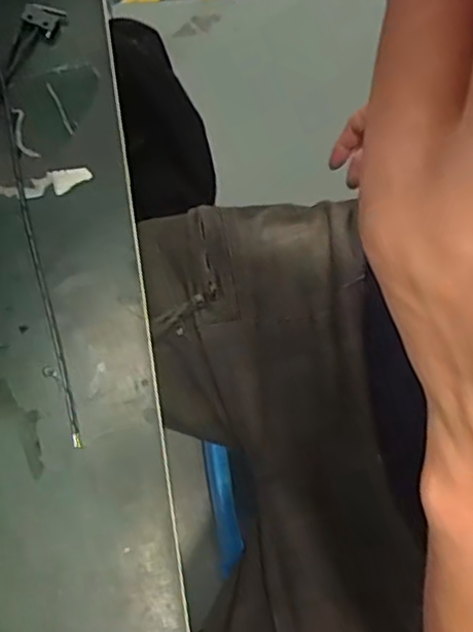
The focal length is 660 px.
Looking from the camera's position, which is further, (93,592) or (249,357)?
(249,357)

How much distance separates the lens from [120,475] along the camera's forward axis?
318 mm

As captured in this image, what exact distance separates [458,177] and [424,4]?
2.9 cm

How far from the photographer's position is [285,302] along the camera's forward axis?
0.504 metres

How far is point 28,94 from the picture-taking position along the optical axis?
0.367 m

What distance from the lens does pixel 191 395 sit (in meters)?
0.534

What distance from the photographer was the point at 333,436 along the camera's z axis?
1.514ft

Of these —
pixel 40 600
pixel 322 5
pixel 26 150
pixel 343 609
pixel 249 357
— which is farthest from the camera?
pixel 322 5

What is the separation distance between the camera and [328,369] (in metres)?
0.476

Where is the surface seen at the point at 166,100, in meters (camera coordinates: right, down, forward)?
(-0.070, -0.211, 0.650)

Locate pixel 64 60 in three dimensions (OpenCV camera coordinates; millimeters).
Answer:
(-99, -146, 376)

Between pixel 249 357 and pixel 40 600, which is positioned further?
pixel 249 357

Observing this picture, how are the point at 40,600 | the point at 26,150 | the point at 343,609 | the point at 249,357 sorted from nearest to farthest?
1. the point at 40,600
2. the point at 26,150
3. the point at 343,609
4. the point at 249,357

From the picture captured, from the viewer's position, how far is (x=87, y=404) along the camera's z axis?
0.324 m

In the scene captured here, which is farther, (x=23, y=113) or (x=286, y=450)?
(x=286, y=450)

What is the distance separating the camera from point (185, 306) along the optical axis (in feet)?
1.653

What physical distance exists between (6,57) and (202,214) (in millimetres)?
210

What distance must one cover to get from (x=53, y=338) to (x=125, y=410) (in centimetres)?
5.2

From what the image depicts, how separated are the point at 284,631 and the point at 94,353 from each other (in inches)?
10.37

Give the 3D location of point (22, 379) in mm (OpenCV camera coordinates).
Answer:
(-108, 32, 326)

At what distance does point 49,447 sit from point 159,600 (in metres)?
0.089

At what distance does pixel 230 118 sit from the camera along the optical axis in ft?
4.171

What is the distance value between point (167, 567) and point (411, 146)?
0.255 m
